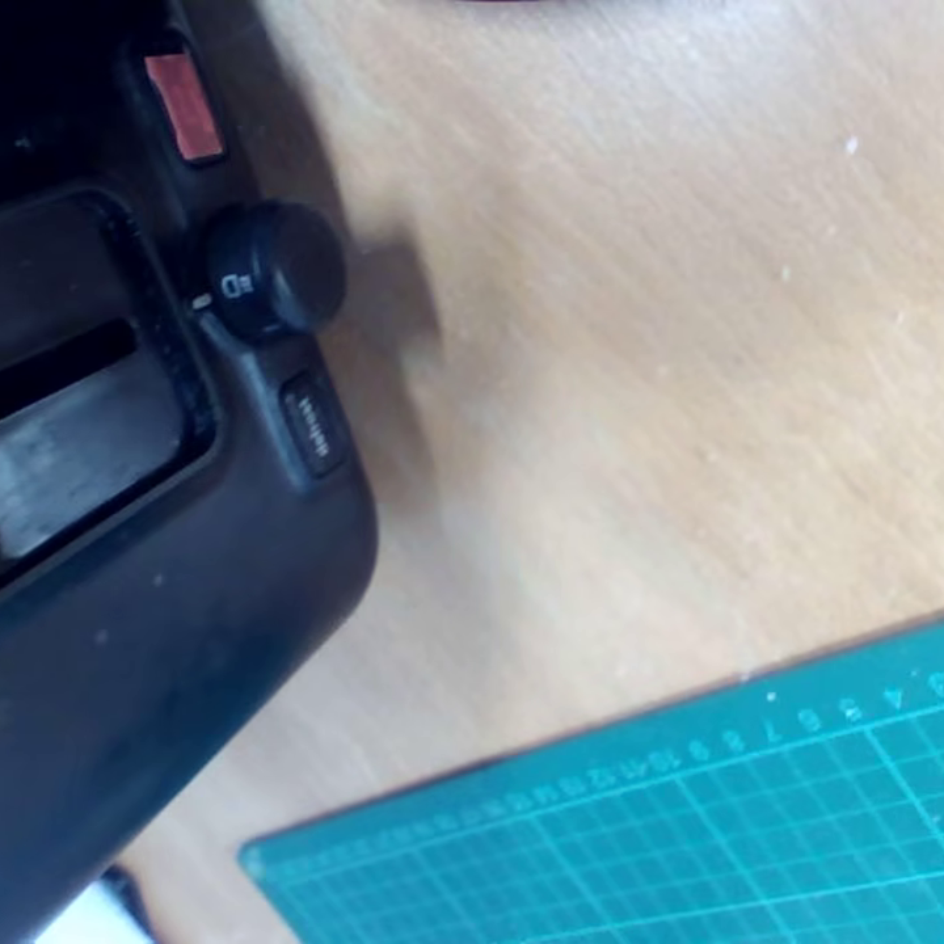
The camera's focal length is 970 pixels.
In this picture, how far from the camera is the round black dial? Answer: About 22.7 cm.
How far does the round black dial sit from the small red button? Answer: About 4.2 cm.
8 cm wide hole, the round black dial pass or not
True or false? Answer: True.
